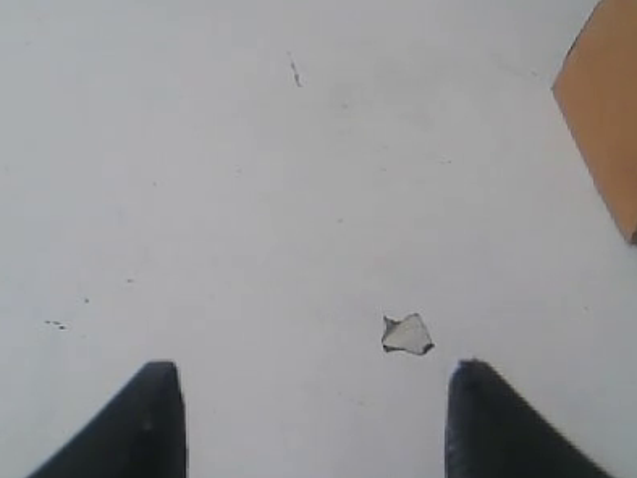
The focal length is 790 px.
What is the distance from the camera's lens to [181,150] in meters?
0.437

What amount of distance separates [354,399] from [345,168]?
15.6cm

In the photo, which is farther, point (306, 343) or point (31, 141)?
point (31, 141)

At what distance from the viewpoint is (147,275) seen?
1.187ft

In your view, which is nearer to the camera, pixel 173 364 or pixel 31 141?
pixel 173 364

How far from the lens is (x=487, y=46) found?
54.2cm

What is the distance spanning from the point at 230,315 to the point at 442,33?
0.301 m

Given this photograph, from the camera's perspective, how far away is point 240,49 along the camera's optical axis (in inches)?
20.62

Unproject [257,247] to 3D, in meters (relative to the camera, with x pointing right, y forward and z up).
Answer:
(-0.029, 0.380, -0.004)

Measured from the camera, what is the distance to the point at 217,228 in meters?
0.389

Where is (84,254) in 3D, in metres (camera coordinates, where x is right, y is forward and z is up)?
(-0.109, 0.370, -0.007)

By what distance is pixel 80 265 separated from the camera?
0.364 metres

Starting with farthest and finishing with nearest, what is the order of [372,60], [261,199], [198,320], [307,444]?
[372,60], [261,199], [198,320], [307,444]

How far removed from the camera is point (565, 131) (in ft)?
1.532

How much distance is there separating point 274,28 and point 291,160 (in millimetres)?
154

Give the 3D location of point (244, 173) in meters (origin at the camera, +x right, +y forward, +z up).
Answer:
(-0.039, 0.424, 0.035)

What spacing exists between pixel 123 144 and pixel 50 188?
0.050 metres

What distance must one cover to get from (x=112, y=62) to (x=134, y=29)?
0.045m

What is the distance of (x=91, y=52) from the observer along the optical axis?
51.0 centimetres

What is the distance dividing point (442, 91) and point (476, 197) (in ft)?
0.348

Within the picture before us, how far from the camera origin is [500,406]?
0.347 feet

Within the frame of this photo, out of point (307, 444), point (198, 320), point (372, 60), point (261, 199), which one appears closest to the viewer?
point (307, 444)

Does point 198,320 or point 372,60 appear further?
point 372,60
